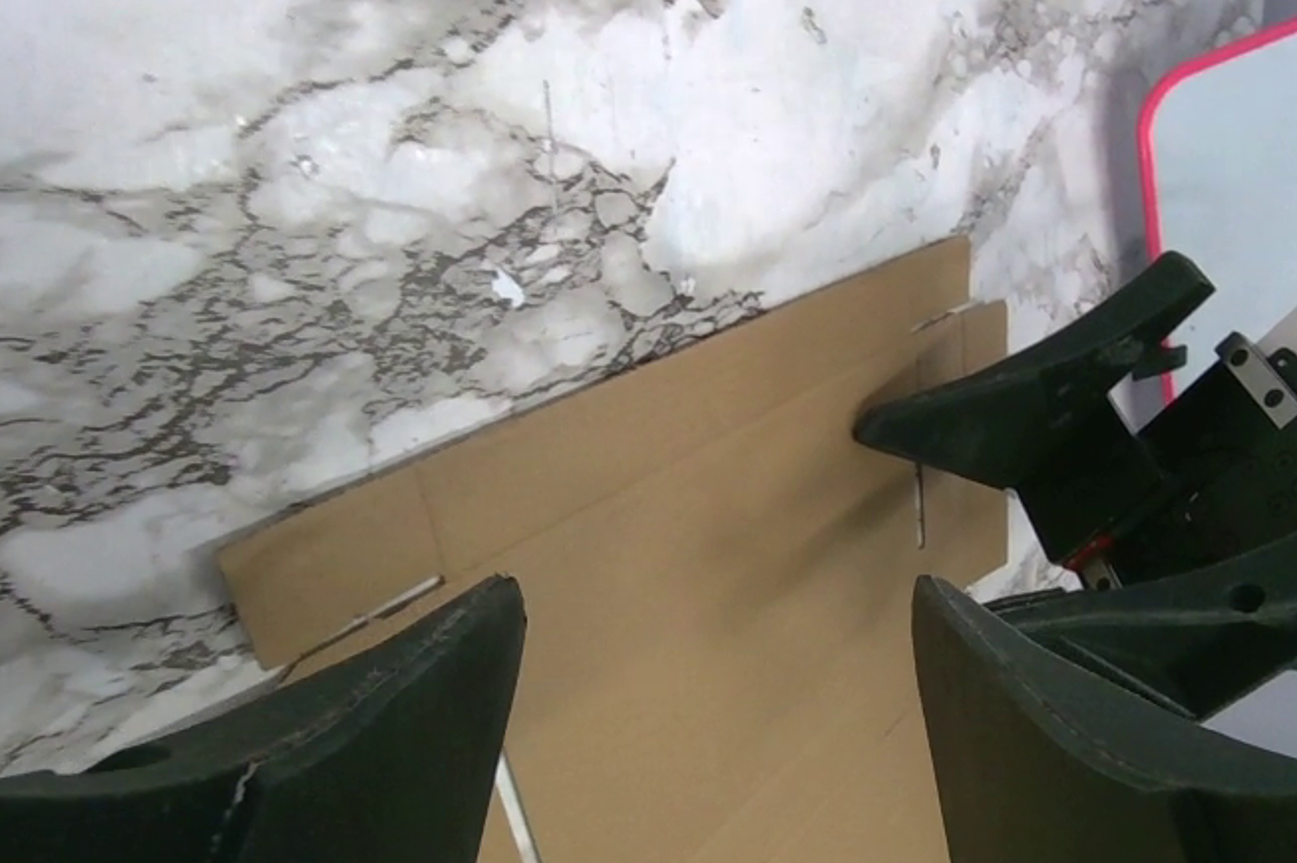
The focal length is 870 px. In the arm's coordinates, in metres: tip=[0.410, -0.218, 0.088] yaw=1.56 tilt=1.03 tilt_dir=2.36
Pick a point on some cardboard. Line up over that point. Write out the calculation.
Cardboard: at (697, 525)
Going straight down, the gripper lands at: (487, 527)
Offset right in the picture ~ 0.068 m
Offset up in the picture ~ -0.012 m
Picture right, in the arm's axes = (cos(yaw), sin(yaw)) = (cos(1.56), sin(1.56)) = (0.011, 1.000)
Picture up, in the arm's axes = (-sin(yaw), cos(yaw)) = (-1.000, 0.011)
Move = offset right * picture right + offset up * picture up = 0.068 * (0.011, 1.000) + (-0.012) * (-1.000, 0.011) = (0.013, 0.068) m
Goal = tip + move = (0.410, -0.218) + (0.013, 0.068) = (0.423, -0.150) m
Distance to move = sqrt(0.013**2 + 0.068**2) = 0.069 m
Lined up already (within 0.02 m)? 0.069 >= 0.02, so no
